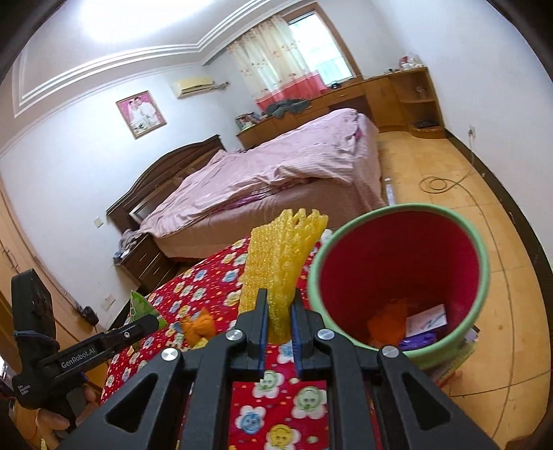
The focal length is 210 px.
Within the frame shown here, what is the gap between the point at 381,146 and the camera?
206.1cm

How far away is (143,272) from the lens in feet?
5.623

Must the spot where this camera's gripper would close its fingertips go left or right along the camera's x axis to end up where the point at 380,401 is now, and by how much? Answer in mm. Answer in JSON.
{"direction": "right", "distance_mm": 33}

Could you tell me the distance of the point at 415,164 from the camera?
1468 mm

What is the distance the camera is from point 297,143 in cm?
145.4

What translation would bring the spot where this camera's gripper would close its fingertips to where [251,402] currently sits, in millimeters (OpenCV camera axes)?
(-31, 151, 63)

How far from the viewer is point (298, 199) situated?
917 millimetres

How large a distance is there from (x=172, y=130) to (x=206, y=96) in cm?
109.6

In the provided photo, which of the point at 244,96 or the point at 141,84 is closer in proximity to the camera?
the point at 141,84

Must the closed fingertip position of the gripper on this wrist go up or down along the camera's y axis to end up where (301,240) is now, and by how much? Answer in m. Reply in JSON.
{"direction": "up", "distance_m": 0.036}

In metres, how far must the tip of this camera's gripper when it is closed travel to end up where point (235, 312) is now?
0.229

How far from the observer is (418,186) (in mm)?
1242

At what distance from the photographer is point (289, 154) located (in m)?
1.268

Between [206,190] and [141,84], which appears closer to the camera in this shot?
[206,190]

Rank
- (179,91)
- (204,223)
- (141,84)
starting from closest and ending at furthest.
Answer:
1. (204,223)
2. (141,84)
3. (179,91)

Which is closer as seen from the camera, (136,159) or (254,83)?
(136,159)

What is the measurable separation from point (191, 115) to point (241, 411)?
11.611 feet

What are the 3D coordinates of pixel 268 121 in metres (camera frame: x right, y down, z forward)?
(-0.150, -1.946, 3.089)

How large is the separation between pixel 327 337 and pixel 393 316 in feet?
1.323

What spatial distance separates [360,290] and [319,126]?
64.58 inches

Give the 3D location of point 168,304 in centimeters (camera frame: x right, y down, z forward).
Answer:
(-27.4, 15.9, 46.7)

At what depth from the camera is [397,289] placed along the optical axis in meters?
0.388

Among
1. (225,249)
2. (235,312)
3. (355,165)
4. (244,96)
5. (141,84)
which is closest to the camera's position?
(235,312)

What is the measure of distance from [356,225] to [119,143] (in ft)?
8.965

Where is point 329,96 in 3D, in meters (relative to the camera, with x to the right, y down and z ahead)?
(0.747, -2.058, 2.458)

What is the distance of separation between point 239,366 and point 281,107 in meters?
3.547

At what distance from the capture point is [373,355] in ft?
0.220
